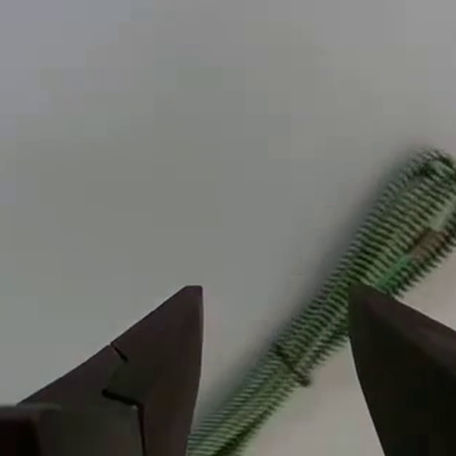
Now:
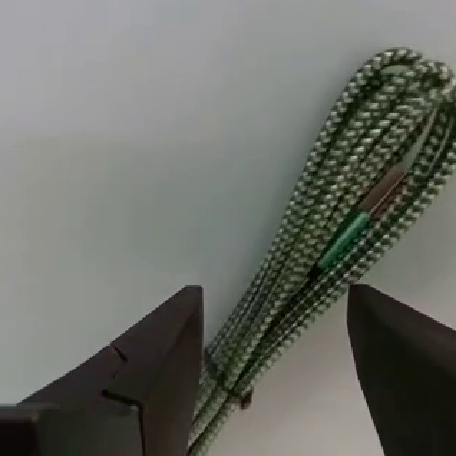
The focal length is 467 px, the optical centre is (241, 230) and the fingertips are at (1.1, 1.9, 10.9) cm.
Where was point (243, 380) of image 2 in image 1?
[309, 365]
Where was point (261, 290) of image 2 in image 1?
[329, 300]
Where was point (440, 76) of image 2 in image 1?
out of view
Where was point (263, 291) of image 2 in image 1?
[331, 301]
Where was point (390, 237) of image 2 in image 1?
[424, 272]
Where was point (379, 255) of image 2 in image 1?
[417, 283]
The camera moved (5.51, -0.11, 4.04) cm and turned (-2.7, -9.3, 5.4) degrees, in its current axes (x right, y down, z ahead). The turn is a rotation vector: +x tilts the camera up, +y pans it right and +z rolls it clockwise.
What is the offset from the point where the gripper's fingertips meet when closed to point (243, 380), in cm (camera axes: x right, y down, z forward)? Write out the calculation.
In image 1: (309, 365)
Lens distortion: small
Corrected for the turn = (309, 365) rotated by (2.7, 9.3, -5.4) degrees = (399, 336)
Disparity in x = 399 - 243 = 156 px
Pixels from centre = 399 - 241 = 158 px
Depth = (focal length * move right - pixels from centre * move ahead) / disparity = (467 * 5.51 - 158 * 4.04) / 156 = (2573.17 - 638.32) / 156 = 1934.85 / 156 = 12.4 cm
Right of the camera = (x - centre x) * depth / focal length = (243 - 241) * 12.4 / 467 = 0.1 cm
Down from the camera = (y - centre y) * depth / focal length = (380 - 230) * 12.4 / 467 = 4.0 cm
From the fingertips = (right, down, depth) - fingertips = (0.1, 4.0, 12.4) - (1.1, 1.9, 10.9) = (-1.0, 2.1, 1.5) cm
Is that point where the fingertips would close? no
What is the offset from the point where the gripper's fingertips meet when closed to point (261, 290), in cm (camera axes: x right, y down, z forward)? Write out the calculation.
In image 1: (329, 300)
Lens distortion: small
Corrected for the turn = (329, 300) rotated by (2.7, 9.3, -5.4) degrees = (415, 268)
Disparity in x = 415 - 261 = 154 px
Pixels from centre = 415 - 241 = 174 px
Depth = (focal length * move right - pixels from centre * move ahead) / disparity = (467 * 5.51 - 174 * 4.04) / 154 = (2573.17 - 702.96) / 154 = 1870.21 / 154 = 12.1 cm
Right of the camera = (x - centre x) * depth / focal length = (261 - 241) * 12.1 / 467 = 0.5 cm
Down from the camera = (y - centre y) * depth / focal length = (290 - 230) * 12.1 / 467 = 1.6 cm
From the fingertips = (right, down, depth) - fingertips = (0.5, 1.6, 12.1) - (1.1, 1.9, 10.9) = (-0.6, -0.3, 1.2) cm
Is that point where the fingertips would close? maybe
